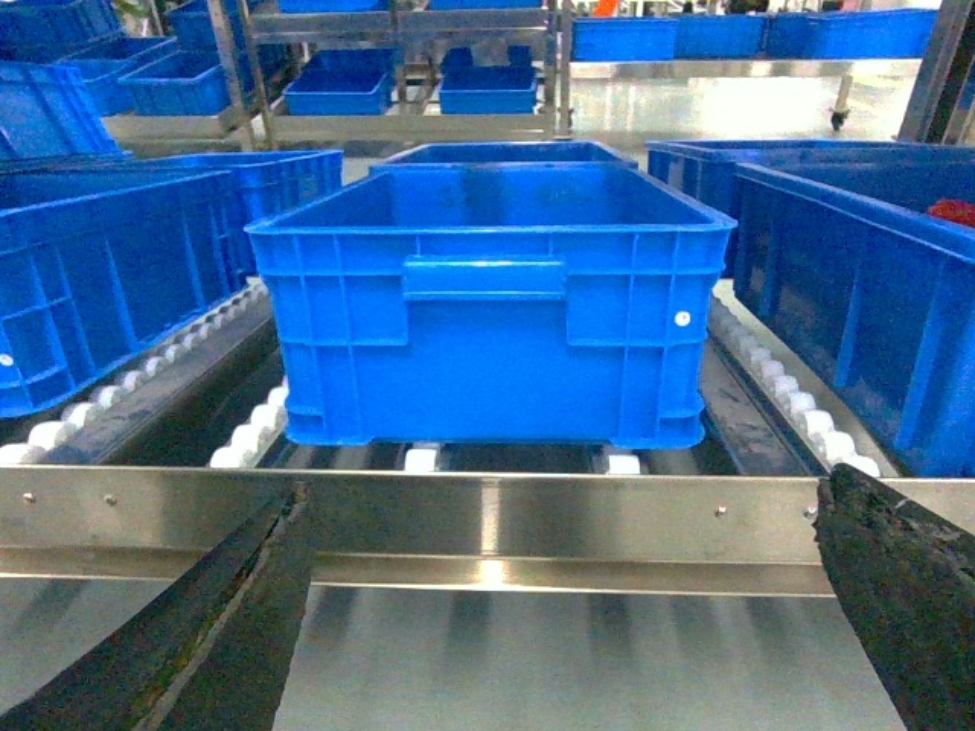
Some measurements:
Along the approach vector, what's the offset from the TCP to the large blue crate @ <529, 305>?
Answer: Estimated 29 cm.
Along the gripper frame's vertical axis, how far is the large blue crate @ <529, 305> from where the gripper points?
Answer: Move 9 cm down.
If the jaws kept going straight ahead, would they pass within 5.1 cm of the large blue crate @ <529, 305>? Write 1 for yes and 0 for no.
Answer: 0
